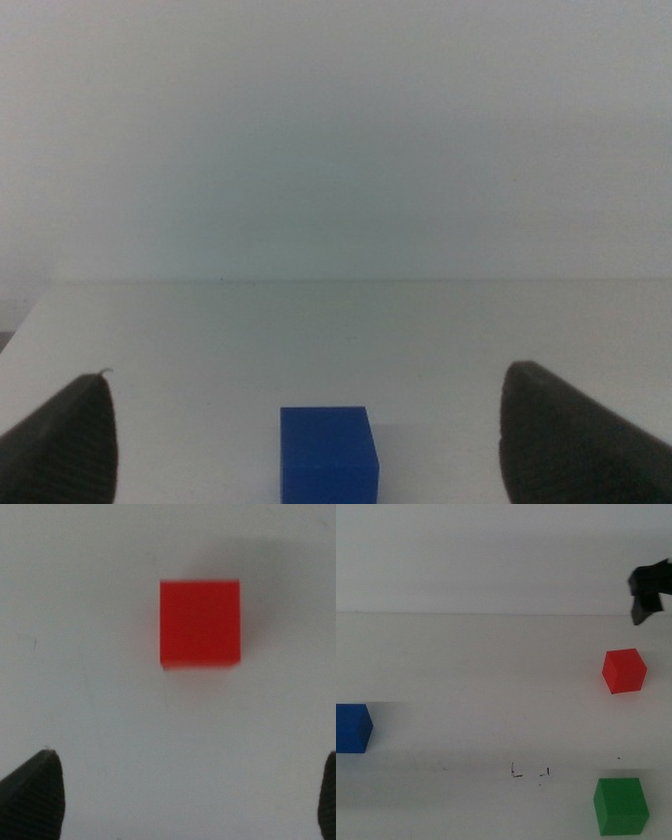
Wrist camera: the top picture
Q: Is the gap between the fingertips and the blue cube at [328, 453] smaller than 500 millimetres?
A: yes
